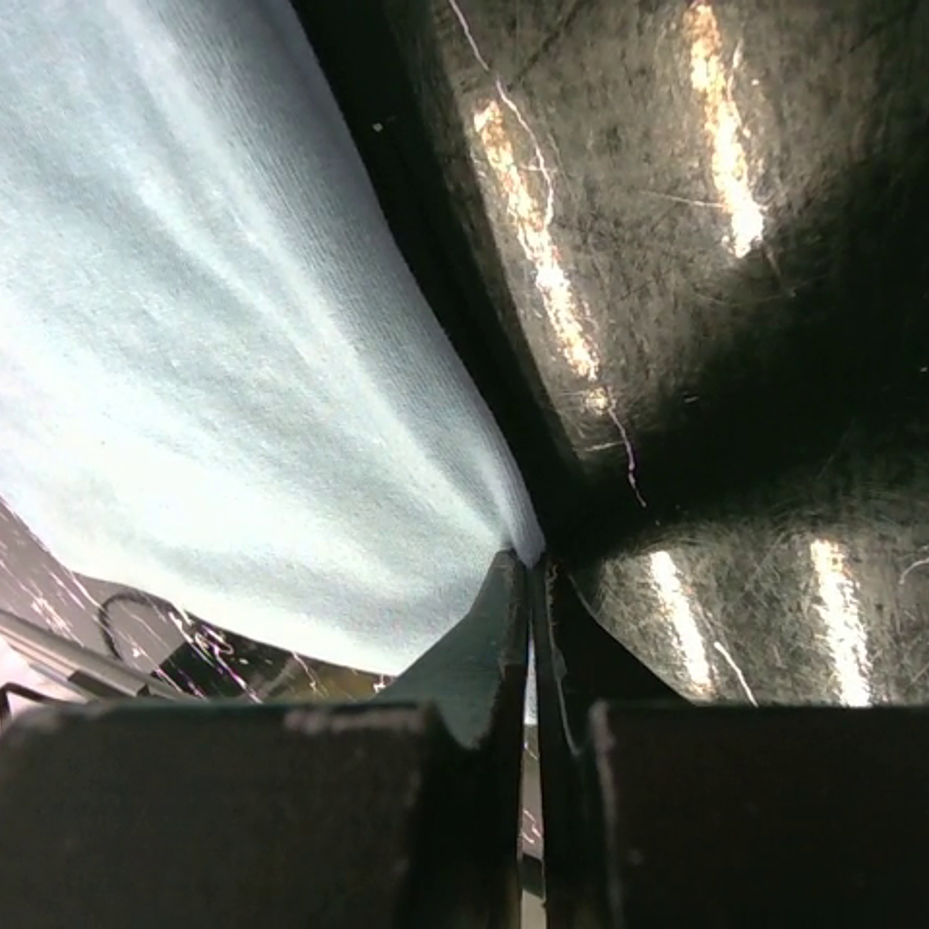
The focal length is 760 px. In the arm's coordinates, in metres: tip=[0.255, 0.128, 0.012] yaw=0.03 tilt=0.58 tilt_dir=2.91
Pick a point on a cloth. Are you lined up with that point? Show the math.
Cloth: at (180, 349)
Where the gripper would land: (546, 553)
Offset right in the picture ≈ -0.080 m
Offset up in the picture ≈ 0.029 m
Picture right, in the arm's axes = (cos(yaw), sin(yaw)) = (cos(0.03), sin(0.03)) = (1.000, 0.030)
Picture up, in the arm's axes = (-sin(yaw), cos(yaw)) = (-0.030, 1.000)
Move = offset right * picture right + offset up * picture up = -0.080 * (1.000, 0.030) + 0.029 * (-0.030, 1.000) = (-0.081, 0.027) m
Goal = tip + move = (0.255, 0.128) + (-0.081, 0.027) = (0.174, 0.155) m
Distance to move = sqrt((-0.081)^2 + 0.027^2) = 0.085 m
Lined up (within 0.02 m)? 0.085 >= 0.02, so no
